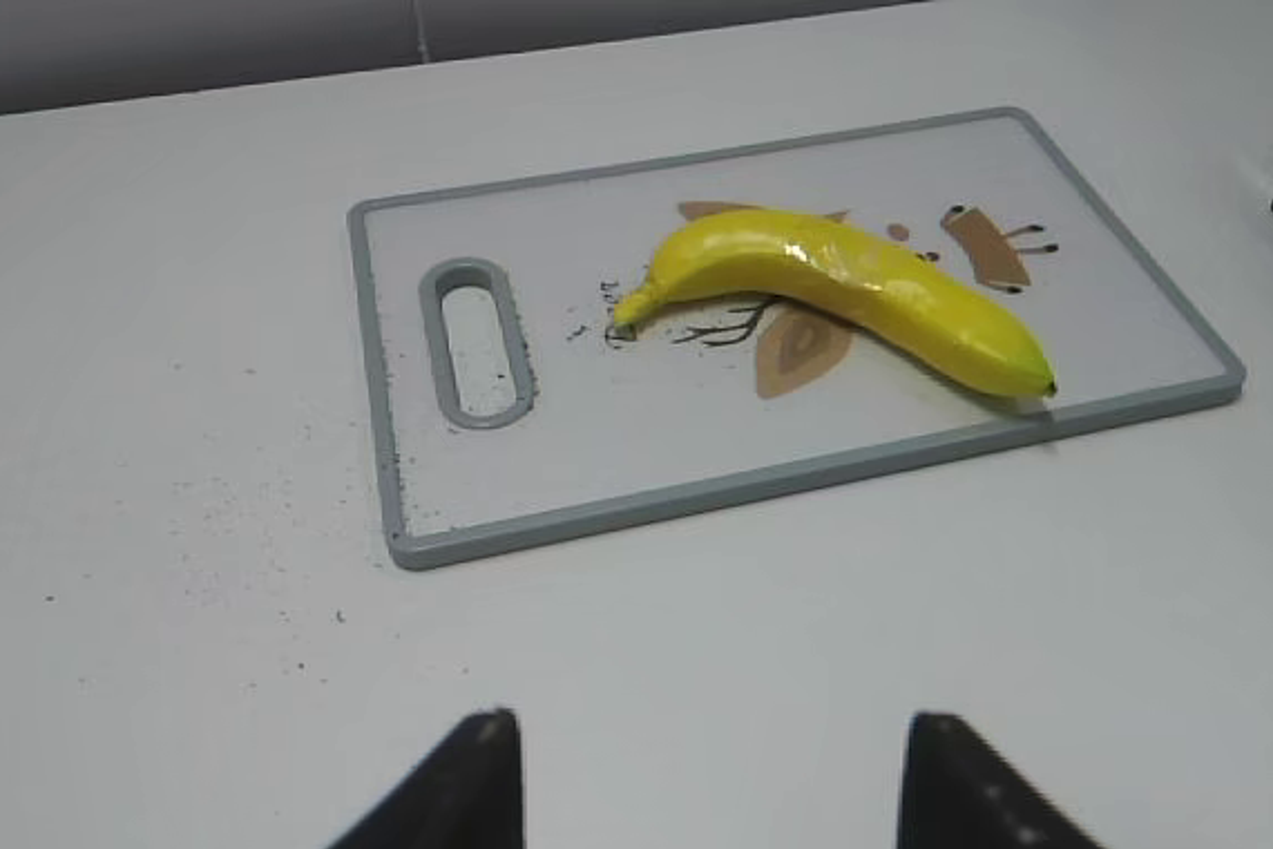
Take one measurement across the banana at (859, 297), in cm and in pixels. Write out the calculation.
Actual span: about 15.6 cm
Edge pixels: (653, 260), (1027, 327)
Span in pixels = sqrt((1027 - 653)^2 + (327 - 260)^2) = 380 px
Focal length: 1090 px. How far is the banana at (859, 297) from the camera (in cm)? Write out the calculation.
Distance = focal length * actual span / span in pixels = 1090 * 15.6 / 380 = 44.7 cm
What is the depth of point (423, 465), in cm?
42.2
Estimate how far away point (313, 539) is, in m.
0.406
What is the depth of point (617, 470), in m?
0.420
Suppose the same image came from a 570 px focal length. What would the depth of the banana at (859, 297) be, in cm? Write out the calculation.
Distance = focal length * actual span / span in pixels = 570 * 15.6 / 380 = 23.4 cm
